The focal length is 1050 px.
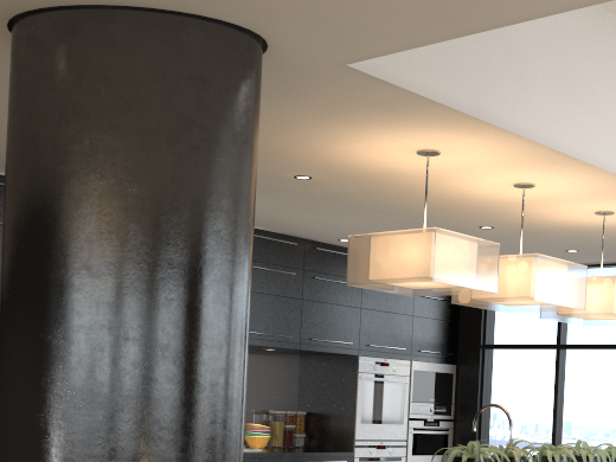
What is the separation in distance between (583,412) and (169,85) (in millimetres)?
6334

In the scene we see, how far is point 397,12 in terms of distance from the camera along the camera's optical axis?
3559 mm

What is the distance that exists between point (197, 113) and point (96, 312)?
754mm

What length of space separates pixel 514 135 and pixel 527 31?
19.4 inches

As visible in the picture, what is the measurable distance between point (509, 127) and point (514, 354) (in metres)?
4.92

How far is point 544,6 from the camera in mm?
3442

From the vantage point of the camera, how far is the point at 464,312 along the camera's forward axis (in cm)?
981

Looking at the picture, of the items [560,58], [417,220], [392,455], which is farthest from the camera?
[392,455]

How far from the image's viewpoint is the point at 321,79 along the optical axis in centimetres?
431

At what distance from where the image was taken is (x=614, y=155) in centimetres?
566

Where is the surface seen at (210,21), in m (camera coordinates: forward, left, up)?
(3.71, 0.33, 0.70)

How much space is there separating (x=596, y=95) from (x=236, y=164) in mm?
2558

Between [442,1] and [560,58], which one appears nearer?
[442,1]

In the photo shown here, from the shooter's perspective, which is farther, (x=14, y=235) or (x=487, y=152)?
(x=487, y=152)

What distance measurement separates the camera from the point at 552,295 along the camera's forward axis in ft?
18.6

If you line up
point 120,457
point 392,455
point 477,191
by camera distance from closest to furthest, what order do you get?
point 120,457
point 477,191
point 392,455

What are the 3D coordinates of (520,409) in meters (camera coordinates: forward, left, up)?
(9.34, -1.93, -1.60)

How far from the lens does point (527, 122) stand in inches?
199

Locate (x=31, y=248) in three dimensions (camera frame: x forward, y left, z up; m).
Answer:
(3.58, 0.93, -0.06)

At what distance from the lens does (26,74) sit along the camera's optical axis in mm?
3713

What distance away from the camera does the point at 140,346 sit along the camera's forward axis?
3.48 metres

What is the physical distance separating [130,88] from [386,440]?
19.6ft
